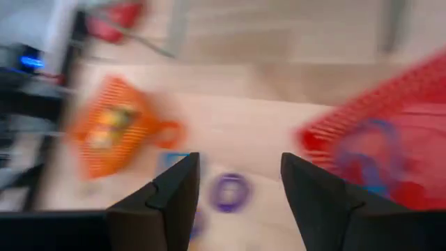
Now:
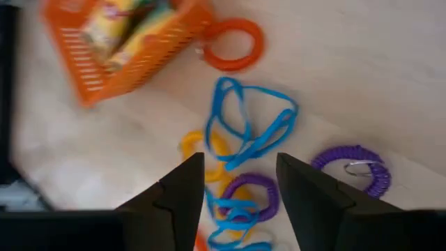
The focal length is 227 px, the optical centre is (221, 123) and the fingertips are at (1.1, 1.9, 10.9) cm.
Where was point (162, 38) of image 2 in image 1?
[129, 135]
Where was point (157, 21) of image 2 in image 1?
[129, 128]
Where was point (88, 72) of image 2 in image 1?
[93, 160]
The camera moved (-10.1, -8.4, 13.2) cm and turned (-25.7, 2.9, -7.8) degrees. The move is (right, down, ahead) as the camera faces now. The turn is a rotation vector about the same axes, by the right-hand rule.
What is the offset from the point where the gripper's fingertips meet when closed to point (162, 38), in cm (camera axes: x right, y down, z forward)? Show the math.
Same point in image 1: (129, 135)
Lens distortion: small
Without the rotation = (129, 135) rotated by (25.7, -2.9, 7.8) degrees = (112, 12)
Parallax in x = 112 - 162 = -50 px
Pixels from centre = 112 - 221 = -109 px
Depth = (focal length · move right - pixels from centre · move ahead) / parallax = (227 · (-10.1) - (-109) · 13.2) / (-50) = (-2292.7 - (-1438.8)) / (-50) = -853.9 / (-50) = 17.1 cm
Right of the camera = (x - centre x) · depth / focal length = (162 - 221) · 17.1 / 227 = -4.4 cm
Down from the camera = (y - centre y) · depth / focal length = (38 - 123) · 17.1 / 227 = -6.4 cm
Offset = (right, down, depth) - fingertips = (-4.4, -6.4, 17.1) - (1.1, 1.9, 10.9) = (-5.5, -8.3, 6.2) cm
Between the fingers? no
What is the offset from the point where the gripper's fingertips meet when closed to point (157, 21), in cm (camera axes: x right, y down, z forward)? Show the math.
Same point in image 1: (129, 128)
Lens distortion: small
Without the rotation = (129, 128) rotated by (25.7, -2.9, 7.8) degrees = (112, 3)
Parallax in x = 112 - 157 = -45 px
Pixels from centre = 112 - 221 = -109 px
Depth = (focal length · move right - pixels from centre · move ahead) / parallax = (227 · (-10.1) - (-109) · 13.2) / (-45) = (-2292.7 - (-1438.8)) / (-45) = -853.9 / (-45) = 19.0 cm
Right of the camera = (x - centre x) · depth / focal length = (157 - 221) · 19.0 / 227 = -5.4 cm
Down from the camera = (y - centre y) · depth / focal length = (21 - 123) · 19.0 / 227 = -8.5 cm
Offset = (right, down, depth) - fingertips = (-5.4, -8.5, 19.0) - (1.1, 1.9, 10.9) = (-6.5, -10.4, 8.1) cm
Between the fingers? no
